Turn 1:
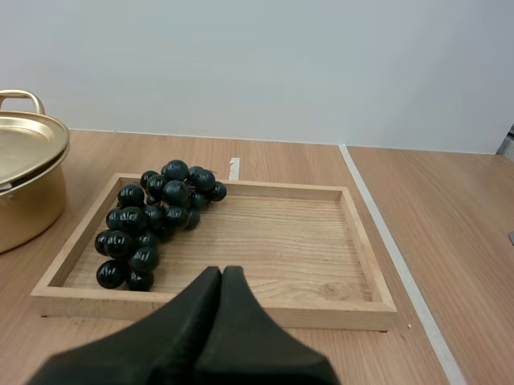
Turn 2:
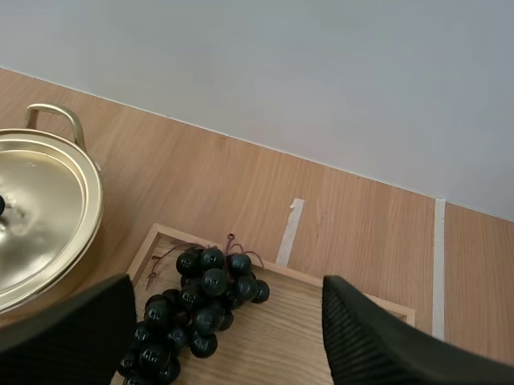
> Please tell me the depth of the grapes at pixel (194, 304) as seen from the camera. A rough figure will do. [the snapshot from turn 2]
0.26 m
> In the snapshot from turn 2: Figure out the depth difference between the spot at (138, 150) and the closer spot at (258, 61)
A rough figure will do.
0.08 m
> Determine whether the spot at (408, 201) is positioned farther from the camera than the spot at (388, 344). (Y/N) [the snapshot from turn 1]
Y
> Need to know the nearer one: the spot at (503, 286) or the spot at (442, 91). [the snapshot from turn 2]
The spot at (442, 91)
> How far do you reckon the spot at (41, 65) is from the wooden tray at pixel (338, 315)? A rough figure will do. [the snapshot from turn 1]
0.48 m
